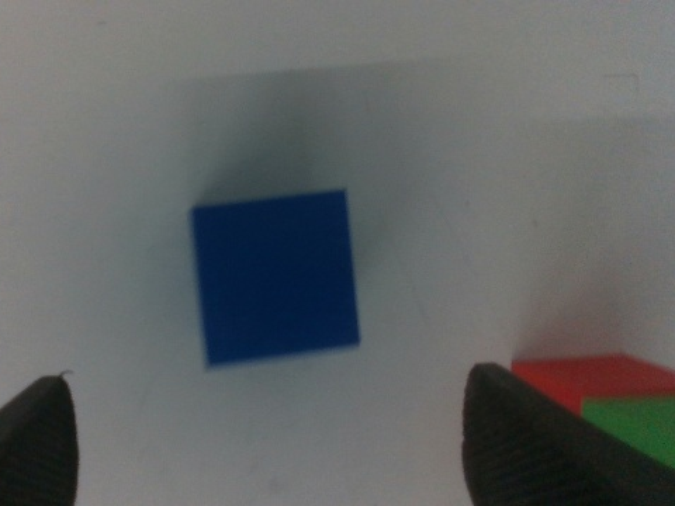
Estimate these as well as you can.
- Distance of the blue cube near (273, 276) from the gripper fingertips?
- 8.4 cm
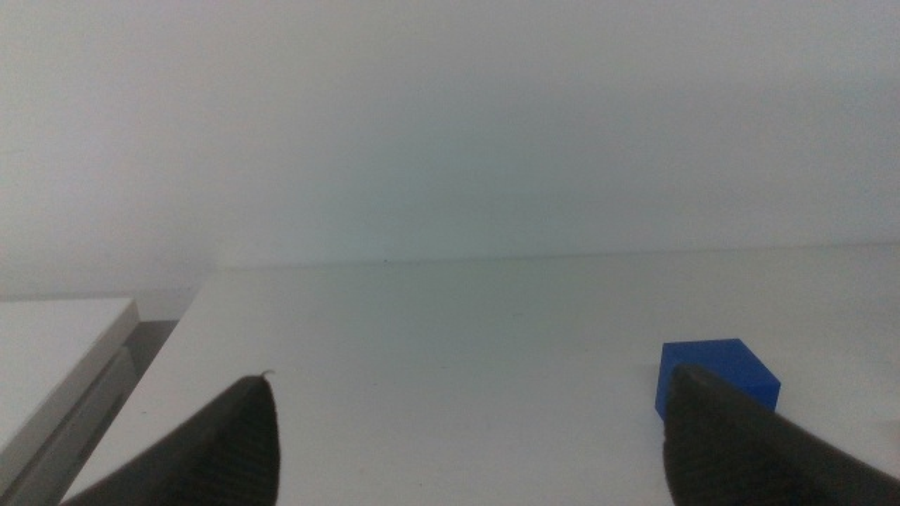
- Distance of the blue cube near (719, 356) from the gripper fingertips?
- 31.8 cm
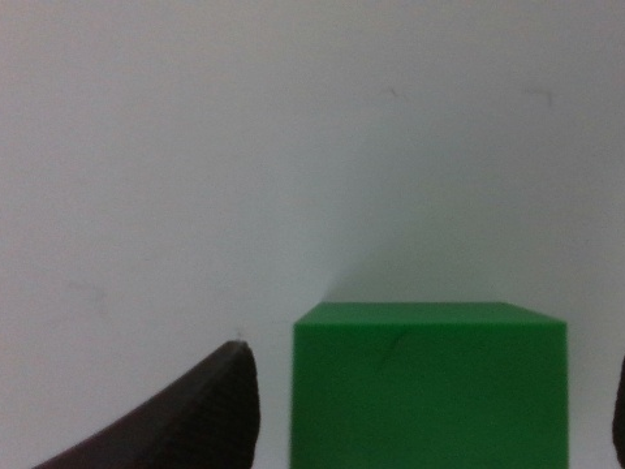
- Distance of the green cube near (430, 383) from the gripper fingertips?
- 1.0 cm
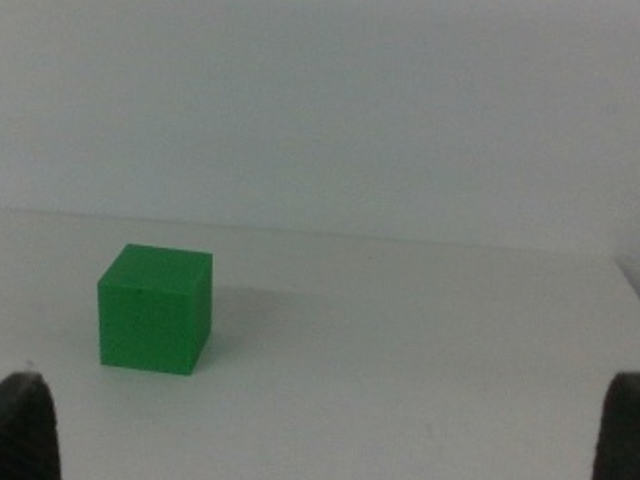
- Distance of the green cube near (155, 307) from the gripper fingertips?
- 35.6 cm
